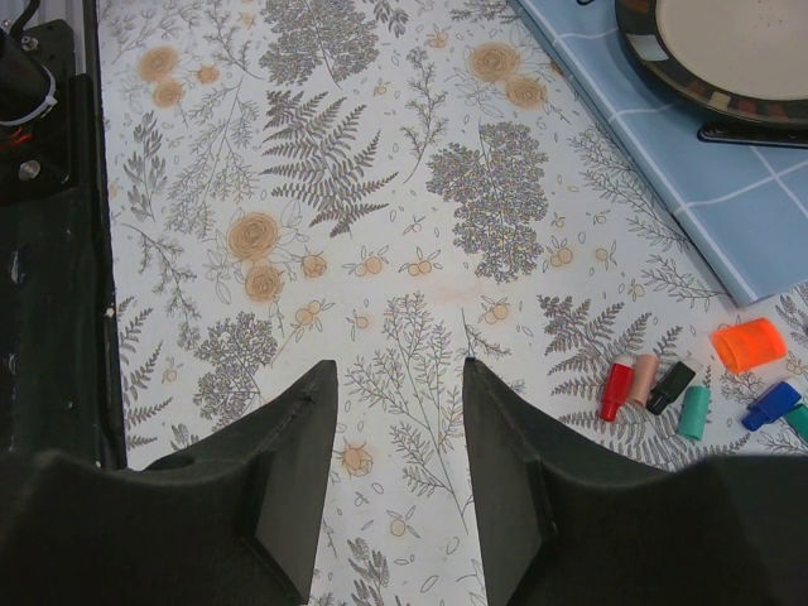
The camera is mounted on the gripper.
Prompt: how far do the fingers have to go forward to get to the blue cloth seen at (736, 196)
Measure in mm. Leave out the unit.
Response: 191

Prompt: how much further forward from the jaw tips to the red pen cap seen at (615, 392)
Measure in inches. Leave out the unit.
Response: 2.7

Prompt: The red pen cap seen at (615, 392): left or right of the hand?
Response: right

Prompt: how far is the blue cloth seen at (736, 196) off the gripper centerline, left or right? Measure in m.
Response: 0.225 right

